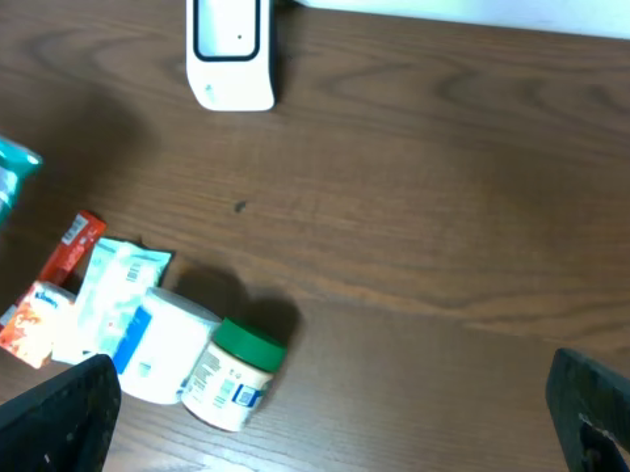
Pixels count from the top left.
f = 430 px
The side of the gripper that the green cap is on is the left.
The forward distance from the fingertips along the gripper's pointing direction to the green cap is two hundred twenty-seven millimetres.
